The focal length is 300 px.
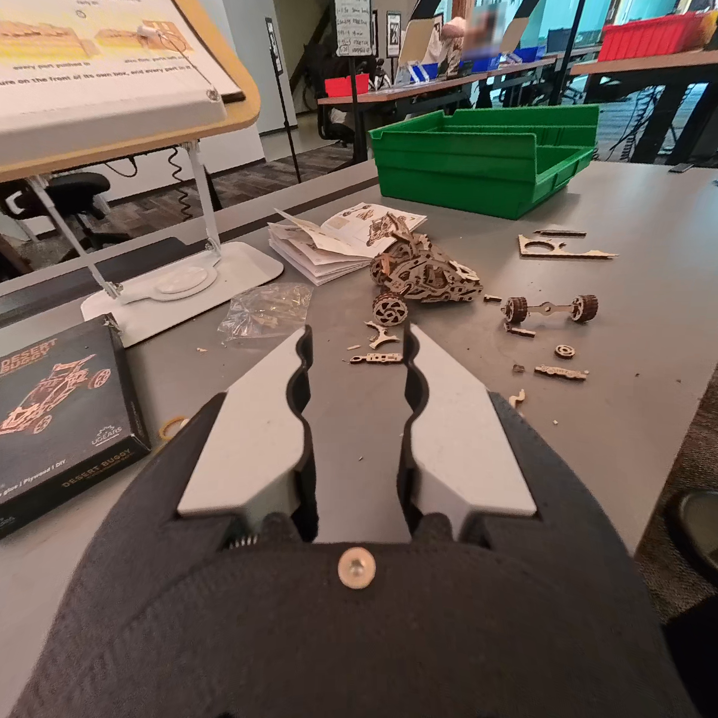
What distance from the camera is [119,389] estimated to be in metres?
0.23

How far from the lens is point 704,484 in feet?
2.55

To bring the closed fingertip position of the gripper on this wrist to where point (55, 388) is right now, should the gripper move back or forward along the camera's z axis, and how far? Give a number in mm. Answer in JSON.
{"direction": "forward", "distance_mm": 84}

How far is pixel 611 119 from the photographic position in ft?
11.21

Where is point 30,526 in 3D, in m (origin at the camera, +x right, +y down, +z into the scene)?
(-0.202, 0.103, 0.185)

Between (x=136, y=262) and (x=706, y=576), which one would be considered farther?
(x=706, y=576)

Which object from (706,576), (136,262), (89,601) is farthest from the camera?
(706,576)

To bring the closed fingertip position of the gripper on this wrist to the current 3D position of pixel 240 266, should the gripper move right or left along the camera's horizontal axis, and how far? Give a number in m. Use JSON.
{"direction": "left", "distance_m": 0.163}

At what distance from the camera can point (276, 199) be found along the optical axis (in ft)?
2.11

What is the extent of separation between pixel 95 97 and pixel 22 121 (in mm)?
66

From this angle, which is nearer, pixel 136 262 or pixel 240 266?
pixel 240 266

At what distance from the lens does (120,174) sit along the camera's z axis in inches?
135.28

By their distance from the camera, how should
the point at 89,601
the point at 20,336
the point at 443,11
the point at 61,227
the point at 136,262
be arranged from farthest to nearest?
the point at 443,11, the point at 136,262, the point at 20,336, the point at 61,227, the point at 89,601

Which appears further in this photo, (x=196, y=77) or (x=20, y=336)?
(x=20, y=336)

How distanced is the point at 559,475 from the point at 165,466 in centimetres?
9.0

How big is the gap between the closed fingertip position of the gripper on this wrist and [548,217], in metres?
0.43

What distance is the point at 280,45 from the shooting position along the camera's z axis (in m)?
4.75

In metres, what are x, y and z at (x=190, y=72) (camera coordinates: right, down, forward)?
(-0.169, -0.287, 0.301)

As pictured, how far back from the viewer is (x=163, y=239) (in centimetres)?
54.1

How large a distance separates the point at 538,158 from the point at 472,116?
0.16 metres

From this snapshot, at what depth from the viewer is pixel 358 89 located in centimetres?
221.7

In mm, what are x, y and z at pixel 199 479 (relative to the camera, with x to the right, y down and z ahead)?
(-36, 27, 67)

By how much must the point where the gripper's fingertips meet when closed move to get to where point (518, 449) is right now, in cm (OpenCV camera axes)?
(3.9, 3.8, -7.8)

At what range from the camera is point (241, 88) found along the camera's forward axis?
0.33 m

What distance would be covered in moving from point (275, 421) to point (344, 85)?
9.490ft

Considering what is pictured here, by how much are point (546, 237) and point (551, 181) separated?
0.10 meters

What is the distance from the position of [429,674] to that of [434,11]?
3185 mm
